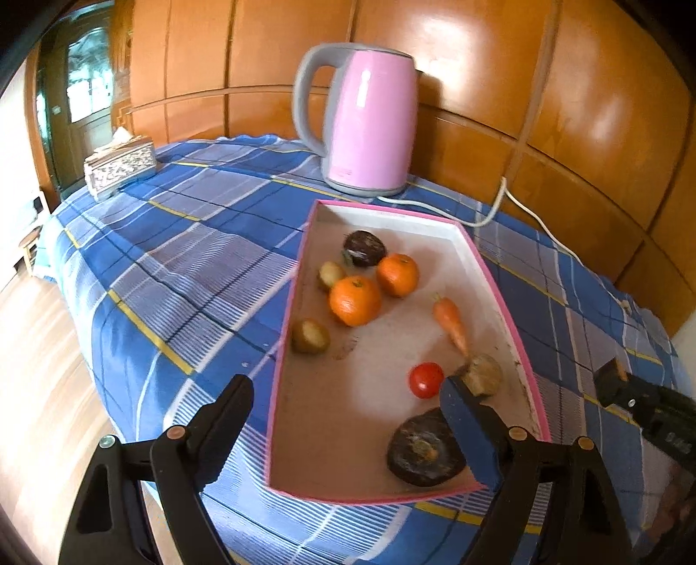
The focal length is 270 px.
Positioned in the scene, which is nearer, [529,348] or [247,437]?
[247,437]

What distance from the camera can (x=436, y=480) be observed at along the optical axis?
0.118 metres

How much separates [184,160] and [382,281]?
58.5 centimetres

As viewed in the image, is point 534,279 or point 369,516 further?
point 534,279

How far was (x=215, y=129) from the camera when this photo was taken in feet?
2.037

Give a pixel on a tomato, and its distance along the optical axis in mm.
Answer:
(426,380), 163 mm

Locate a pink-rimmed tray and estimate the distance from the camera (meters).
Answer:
(496, 298), 0.224 meters

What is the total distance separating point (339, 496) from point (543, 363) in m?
0.232

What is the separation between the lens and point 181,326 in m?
0.190

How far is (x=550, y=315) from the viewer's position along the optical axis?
0.272 metres

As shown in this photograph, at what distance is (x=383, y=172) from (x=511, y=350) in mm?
301

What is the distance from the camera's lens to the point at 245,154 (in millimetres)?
506

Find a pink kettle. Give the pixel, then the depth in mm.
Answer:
[370,122], 306 mm

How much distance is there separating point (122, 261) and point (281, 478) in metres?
0.295

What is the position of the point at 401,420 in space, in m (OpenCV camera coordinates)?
(0.037, 0.078, 0.164)

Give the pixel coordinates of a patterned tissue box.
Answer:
(120, 165)

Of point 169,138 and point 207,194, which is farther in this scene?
point 169,138

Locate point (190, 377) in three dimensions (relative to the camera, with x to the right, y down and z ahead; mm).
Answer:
(-112, 54, 165)

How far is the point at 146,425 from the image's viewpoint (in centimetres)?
15.2

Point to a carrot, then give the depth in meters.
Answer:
(453, 322), 0.211 meters

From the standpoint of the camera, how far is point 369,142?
326 mm

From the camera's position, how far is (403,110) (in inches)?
11.82
